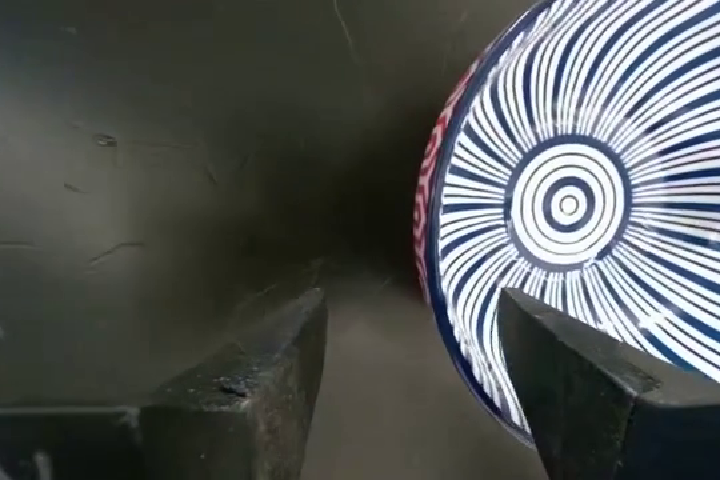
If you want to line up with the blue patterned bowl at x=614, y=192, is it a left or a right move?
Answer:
Right.
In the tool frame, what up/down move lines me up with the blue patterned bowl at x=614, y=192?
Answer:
Up by 2.1 centimetres.
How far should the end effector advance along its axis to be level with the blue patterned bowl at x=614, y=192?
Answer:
3.8 centimetres.
